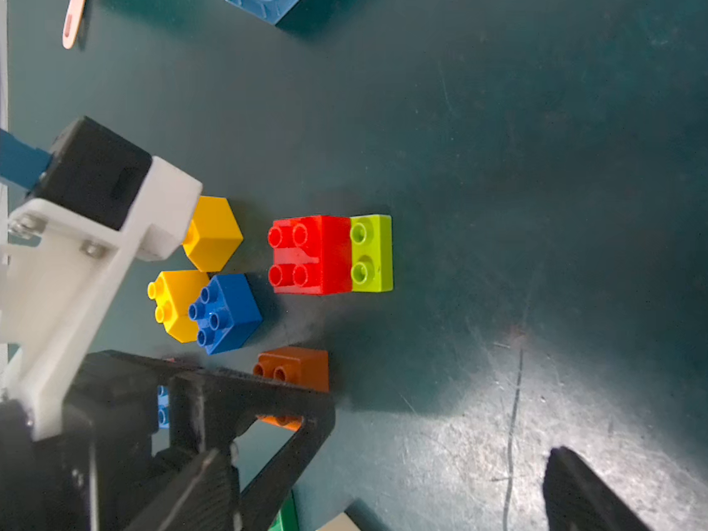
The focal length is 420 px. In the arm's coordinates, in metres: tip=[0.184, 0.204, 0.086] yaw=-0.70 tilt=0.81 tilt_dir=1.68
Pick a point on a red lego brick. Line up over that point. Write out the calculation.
Red lego brick: pixel (309, 241)
Going straight down, the gripper lands at: (502, 398)
Gap right in the picture ~ -0.077 m
Gap up in the picture ~ 0.056 m
Picture right, in the arm's axes = (cos(yaw), sin(yaw)) = (cos(-0.70), sin(-0.70)) = (0.765, -0.644)
Picture up, in the arm's axes = (-sin(yaw), cos(yaw)) = (0.644, 0.765)
Move = gap right * picture right + gap up * picture up = -0.077 * (0.765, -0.644) + 0.056 * (0.644, 0.765) = (-0.023, 0.092) m
Goal = tip + move = (0.184, 0.204) + (-0.023, 0.092) = (0.161, 0.296) m
Length of the move = sqrt((-0.023)**2 + 0.092**2) = 0.095 m
Lined up before the move (within 0.02 m)? 0.095 >= 0.02, so no
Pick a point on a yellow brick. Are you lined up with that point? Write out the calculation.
Yellow brick: pixel (213, 233)
Going straight down, the gripper lands at: (502, 398)
Gap right in the picture ~ -0.163 m
Gap up in the picture ~ 0.063 m
Picture right, in the arm's axes = (cos(yaw), sin(yaw)) = (cos(-0.70), sin(-0.70)) = (0.765, -0.644)
Picture up, in the arm's axes = (-sin(yaw), cos(yaw)) = (0.644, 0.765)
Move = gap right * picture right + gap up * picture up = -0.163 * (0.765, -0.644) + 0.063 * (0.644, 0.765) = (-0.084, 0.153) m
Goal = tip + move = (0.184, 0.204) + (-0.084, 0.153) = (0.100, 0.357) m
Length of the move = sqrt((-0.084)**2 + 0.153**2) = 0.175 m
Lined up (within 0.02 m)? 0.175 >= 0.02, so no
